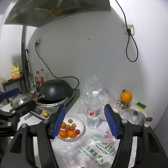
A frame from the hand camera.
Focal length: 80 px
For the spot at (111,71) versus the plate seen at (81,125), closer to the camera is the plate seen at (81,125).
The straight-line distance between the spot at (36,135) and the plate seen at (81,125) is 40 centimetres.
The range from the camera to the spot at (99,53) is 61 centimetres.
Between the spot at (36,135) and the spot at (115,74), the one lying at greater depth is the spot at (115,74).
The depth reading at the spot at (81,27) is 58 centimetres.
